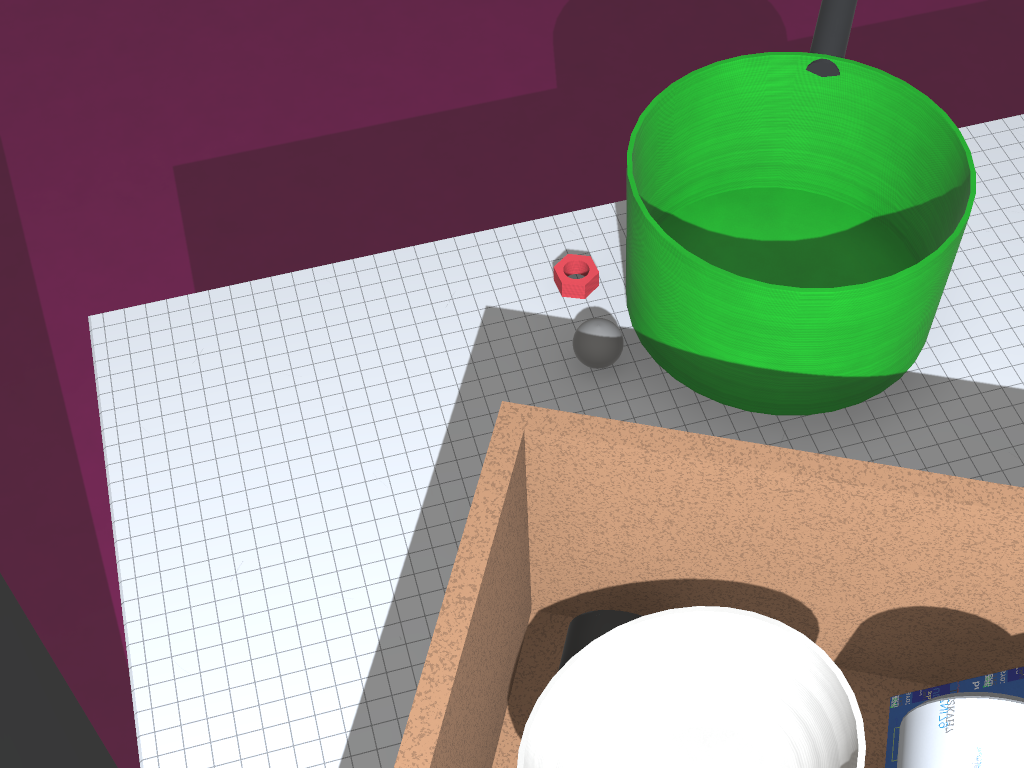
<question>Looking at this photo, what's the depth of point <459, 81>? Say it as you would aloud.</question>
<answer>two hundred forty-seven centimetres</answer>
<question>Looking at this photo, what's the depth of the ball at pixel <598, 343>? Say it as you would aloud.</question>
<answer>eighty-seven centimetres</answer>
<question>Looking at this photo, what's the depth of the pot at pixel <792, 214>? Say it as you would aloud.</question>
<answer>ninety-seven centimetres</answer>
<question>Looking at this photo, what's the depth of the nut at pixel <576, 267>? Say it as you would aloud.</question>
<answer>ninety-four centimetres</answer>
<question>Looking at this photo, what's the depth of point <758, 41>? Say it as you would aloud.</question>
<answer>two hundred fifty-one centimetres</answer>
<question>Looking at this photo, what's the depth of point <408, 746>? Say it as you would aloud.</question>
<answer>fifty-seven centimetres</answer>
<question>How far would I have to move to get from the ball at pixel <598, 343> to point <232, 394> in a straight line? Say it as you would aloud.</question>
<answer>twenty-three centimetres</answer>
